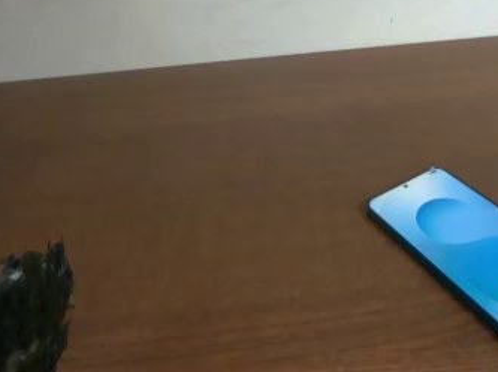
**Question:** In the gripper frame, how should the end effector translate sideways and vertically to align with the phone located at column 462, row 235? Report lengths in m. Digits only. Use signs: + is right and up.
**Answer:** (0.107, -0.141)

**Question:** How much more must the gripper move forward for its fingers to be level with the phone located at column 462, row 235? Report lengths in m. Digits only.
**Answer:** 0.185

